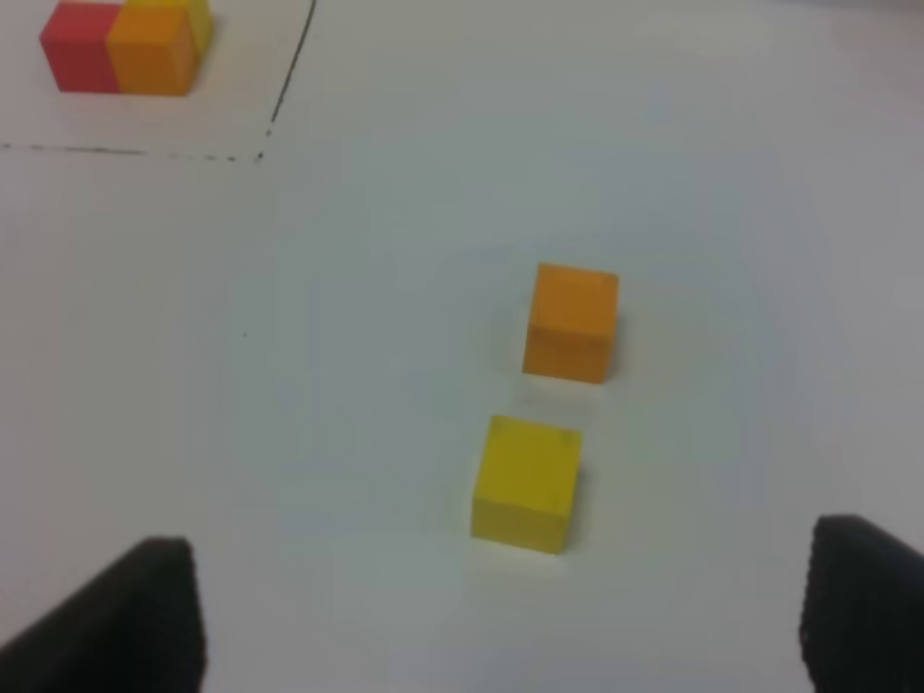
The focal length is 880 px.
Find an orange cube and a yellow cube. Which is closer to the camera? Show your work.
Orange cube: at (573, 321), depth ≈ 41.6 cm
Yellow cube: at (526, 482), depth ≈ 36.3 cm
Comparison: 36.3 < 41.6
Answer: yellow cube
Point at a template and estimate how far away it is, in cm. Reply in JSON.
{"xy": [127, 45], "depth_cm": 56.4}
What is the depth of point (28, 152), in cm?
55.2
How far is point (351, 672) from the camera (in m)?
0.349
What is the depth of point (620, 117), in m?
0.584
